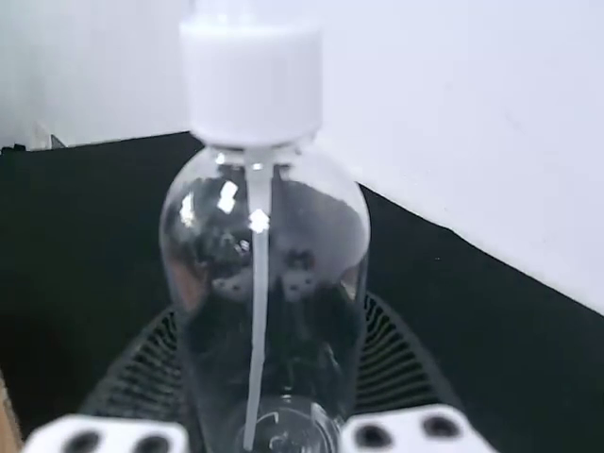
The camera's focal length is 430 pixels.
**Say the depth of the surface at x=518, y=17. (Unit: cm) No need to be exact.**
31 centimeters

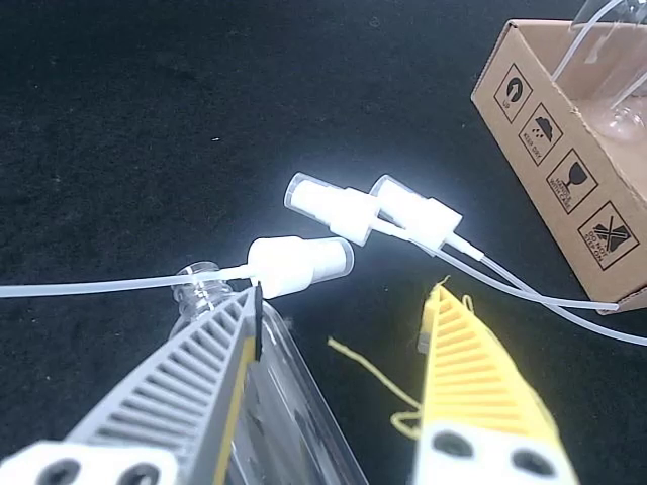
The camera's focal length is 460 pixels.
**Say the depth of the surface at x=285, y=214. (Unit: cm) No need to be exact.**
23 centimeters

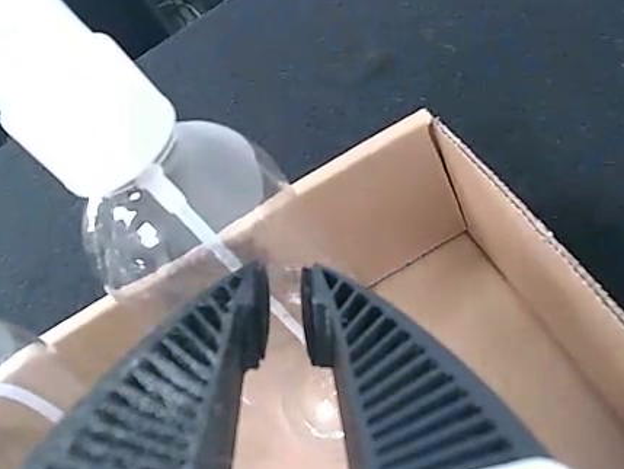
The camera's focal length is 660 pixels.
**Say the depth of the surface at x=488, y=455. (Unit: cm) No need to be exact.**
9 centimeters

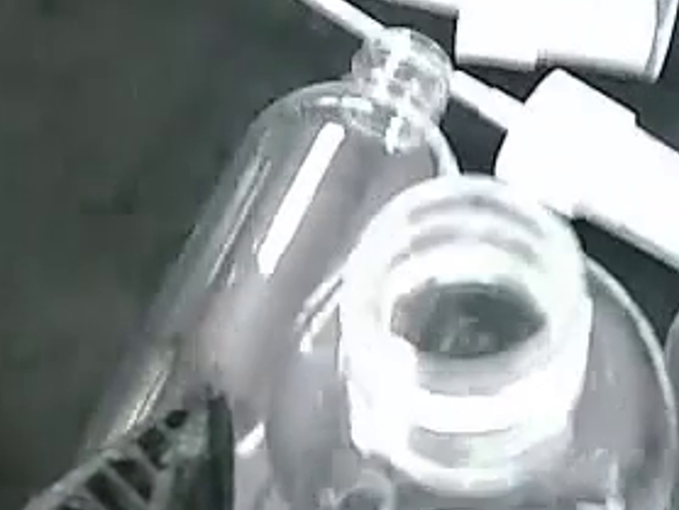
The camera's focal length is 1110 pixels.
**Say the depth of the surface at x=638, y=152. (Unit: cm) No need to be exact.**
20 centimeters

